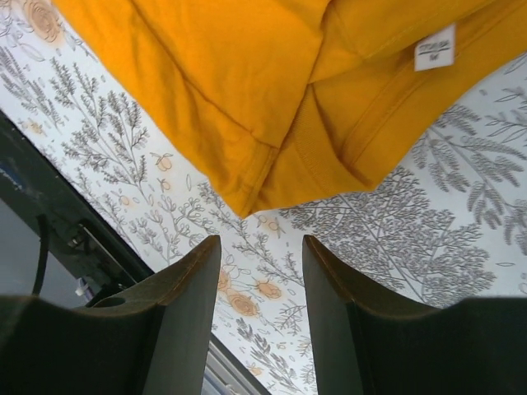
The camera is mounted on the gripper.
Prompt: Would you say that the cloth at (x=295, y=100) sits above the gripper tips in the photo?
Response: Yes.

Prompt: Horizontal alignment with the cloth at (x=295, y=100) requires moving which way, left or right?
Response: Horizontally, the cloth is offset from the gripper to the right.

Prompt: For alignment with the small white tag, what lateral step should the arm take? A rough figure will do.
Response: The side-to-side move that centers the gripper on the small white tag is 7cm to the right.

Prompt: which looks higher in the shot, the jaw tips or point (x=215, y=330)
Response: The jaw tips are higher in the shot.

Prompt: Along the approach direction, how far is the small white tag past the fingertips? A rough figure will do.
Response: Projected onto the approach axis, the distance from the fingertips to the small white tag comes to 5cm.

